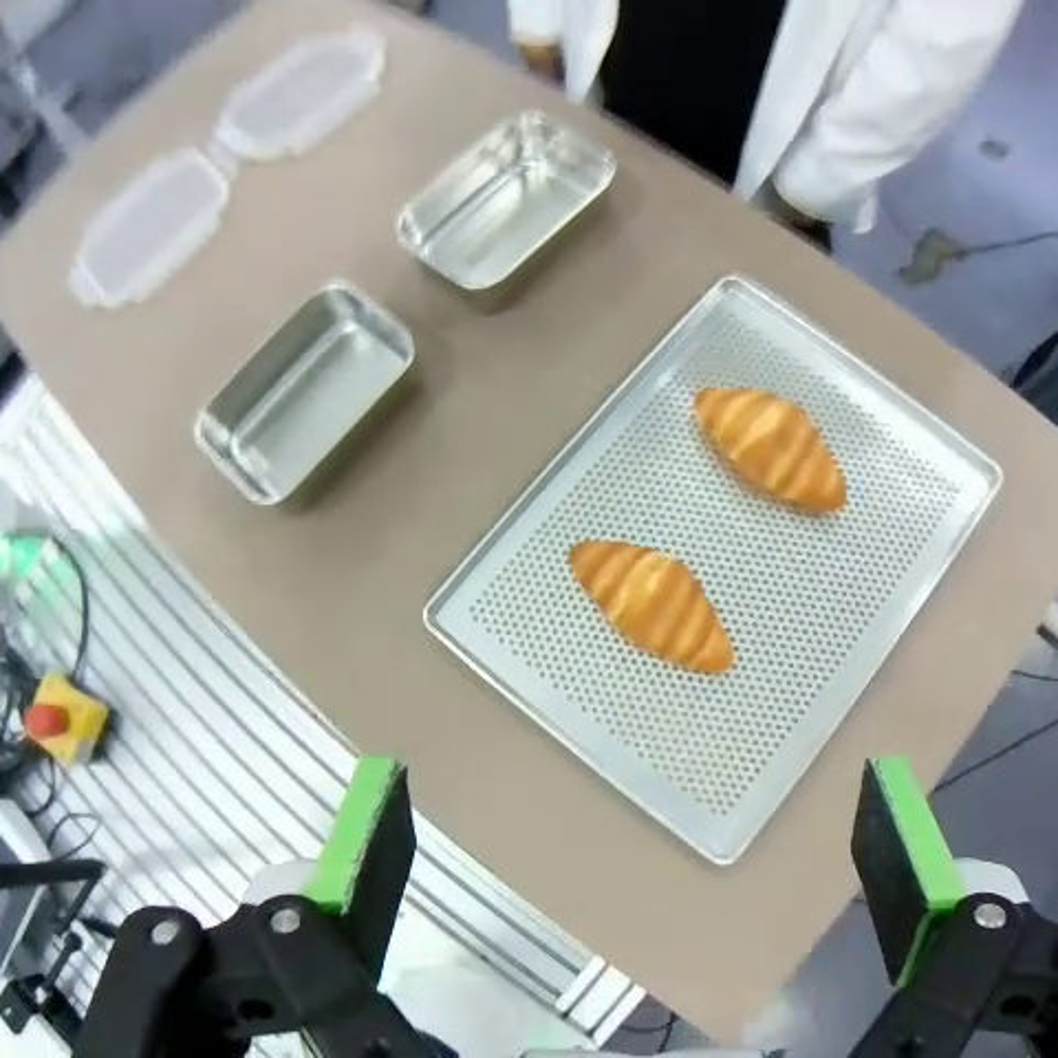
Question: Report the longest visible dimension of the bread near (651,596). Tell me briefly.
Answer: The true length of the bread near (651,596), not its pixel size, is 0.138 m.

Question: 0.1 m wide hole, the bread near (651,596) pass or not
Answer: Yes.

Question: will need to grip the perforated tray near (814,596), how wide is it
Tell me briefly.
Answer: The real width of the perforated tray near (814,596) is roughly 0.308 m.

